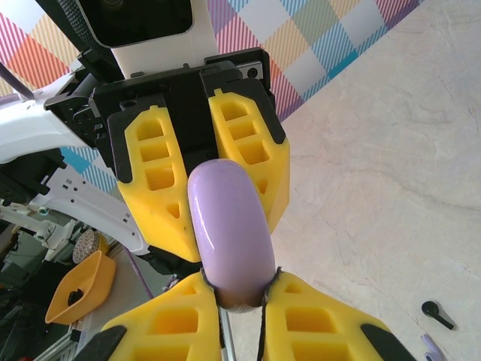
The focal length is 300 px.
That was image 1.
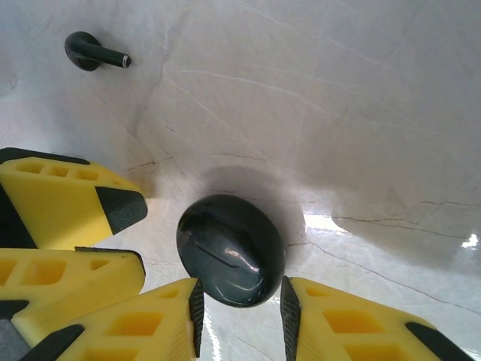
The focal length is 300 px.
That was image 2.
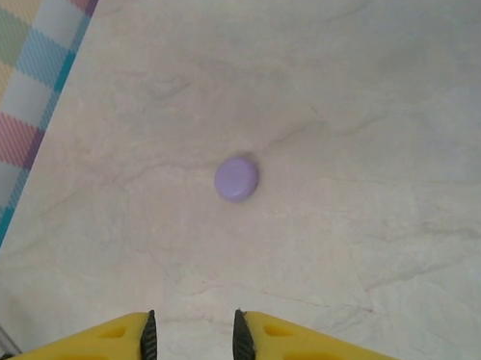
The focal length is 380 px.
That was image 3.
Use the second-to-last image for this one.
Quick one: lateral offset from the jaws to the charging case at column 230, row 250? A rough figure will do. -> left by 4 mm
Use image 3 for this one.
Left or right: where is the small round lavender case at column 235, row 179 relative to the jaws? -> right
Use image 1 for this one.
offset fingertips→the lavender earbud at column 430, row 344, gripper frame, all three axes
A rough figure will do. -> right by 201 mm, then down by 216 mm, then forward by 132 mm
